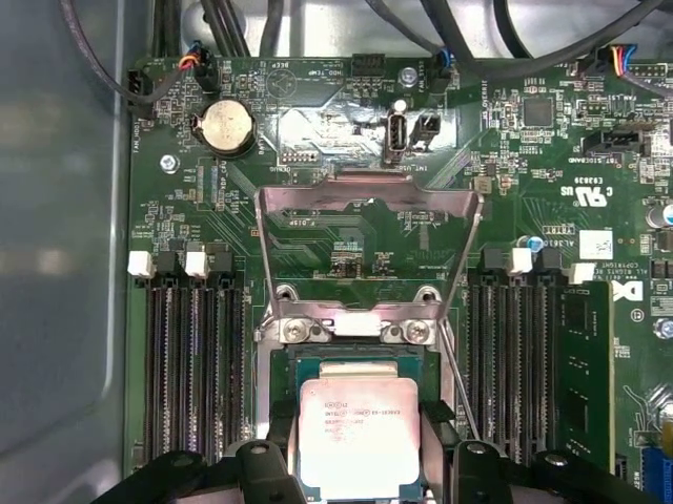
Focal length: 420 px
distance camera the green motherboard at 526,168
=> ~16.4 cm
Find which of the thin bare-steel load plate at 367,188 and the wall at 63,263 lies farther from the camera.
=> the thin bare-steel load plate
Guess how far the cpu at 358,437 is from the lens.
=> ~14.2 cm
For the log: distance between the cpu at 358,437 and the thin bare-steel load plate at 367,188?
=> ~9.2 cm
In this picture, how far from the camera is point 77,268?
=> ~13.7 cm
does point 92,437 exceed 20 cm in distance from the camera
=> no
What's the depth to the square black-framed socket at 282,380?
=> ~16.0 cm
So how far away from us is point 204,417 in this picture?
=> ~16.1 cm
